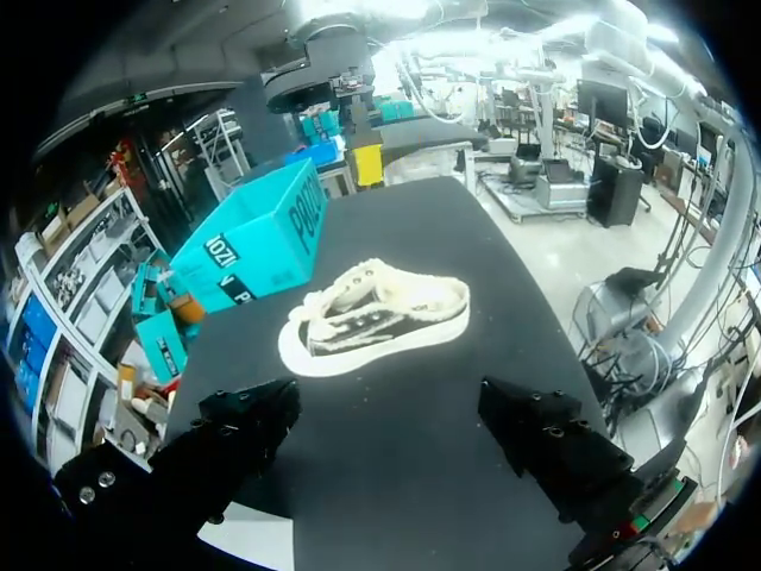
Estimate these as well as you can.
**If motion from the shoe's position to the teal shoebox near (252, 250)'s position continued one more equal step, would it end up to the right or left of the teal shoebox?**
left

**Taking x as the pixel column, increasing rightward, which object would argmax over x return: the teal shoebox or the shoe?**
the shoe

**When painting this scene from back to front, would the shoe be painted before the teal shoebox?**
no

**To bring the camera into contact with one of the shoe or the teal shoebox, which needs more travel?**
the teal shoebox

